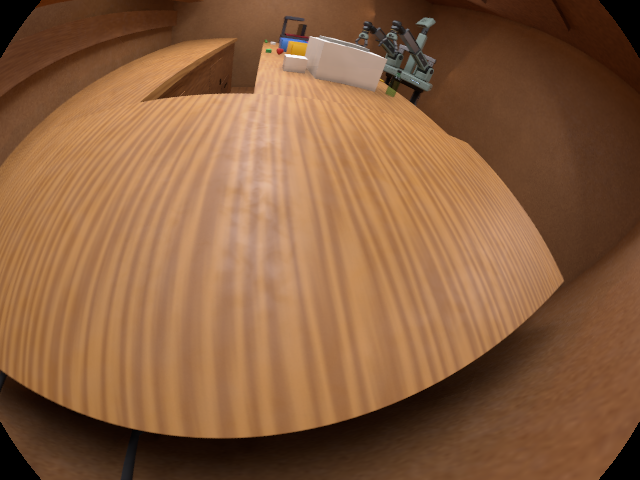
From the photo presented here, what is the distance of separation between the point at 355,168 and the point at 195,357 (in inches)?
16.69

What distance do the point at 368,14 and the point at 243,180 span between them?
4.293 m

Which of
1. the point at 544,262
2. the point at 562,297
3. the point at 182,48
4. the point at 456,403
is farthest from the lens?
the point at 182,48

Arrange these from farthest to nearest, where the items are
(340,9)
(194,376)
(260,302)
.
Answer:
1. (340,9)
2. (260,302)
3. (194,376)

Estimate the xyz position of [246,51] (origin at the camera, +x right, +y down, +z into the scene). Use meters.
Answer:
(-1.215, -3.115, 2.584)

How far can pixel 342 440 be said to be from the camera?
1.325 ft

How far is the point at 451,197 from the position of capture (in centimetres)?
48.4

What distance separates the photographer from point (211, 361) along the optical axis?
184mm

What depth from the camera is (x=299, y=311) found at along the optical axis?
24.2cm

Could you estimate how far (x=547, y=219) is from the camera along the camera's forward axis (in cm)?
142.2

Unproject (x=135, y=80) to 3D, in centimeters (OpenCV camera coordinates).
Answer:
(-93.8, -81.1, 63.1)

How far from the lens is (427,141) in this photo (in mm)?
688

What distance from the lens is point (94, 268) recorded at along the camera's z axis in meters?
0.189

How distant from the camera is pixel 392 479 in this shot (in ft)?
0.570

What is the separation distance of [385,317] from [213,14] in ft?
14.099

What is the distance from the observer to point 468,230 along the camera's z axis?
16.62 inches

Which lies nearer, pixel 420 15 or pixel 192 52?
pixel 192 52

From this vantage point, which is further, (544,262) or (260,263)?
(544,262)

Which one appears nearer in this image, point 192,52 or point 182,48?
point 192,52

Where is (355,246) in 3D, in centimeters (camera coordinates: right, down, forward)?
(5.1, 0.9, 31.6)

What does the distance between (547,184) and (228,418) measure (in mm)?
2842

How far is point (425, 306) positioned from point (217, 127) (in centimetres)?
54.8

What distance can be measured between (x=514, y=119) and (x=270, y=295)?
3064 mm
